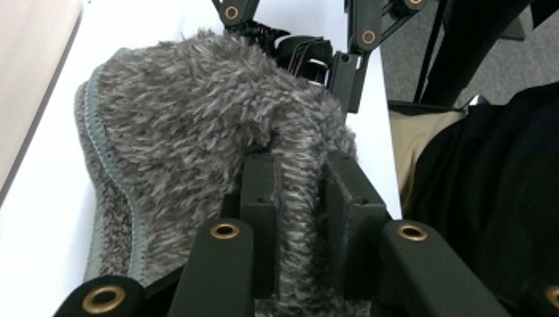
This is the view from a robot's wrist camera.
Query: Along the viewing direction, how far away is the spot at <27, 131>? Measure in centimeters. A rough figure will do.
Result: About 24 cm.
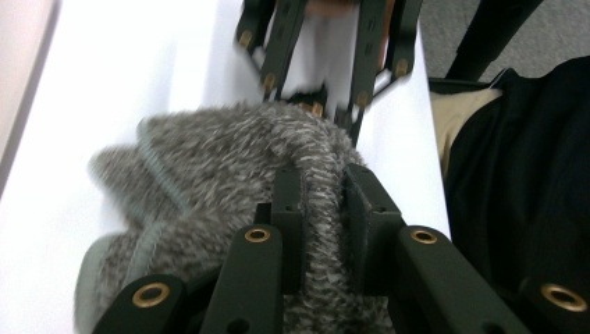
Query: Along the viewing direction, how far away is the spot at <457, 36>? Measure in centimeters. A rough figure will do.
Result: About 104 cm.
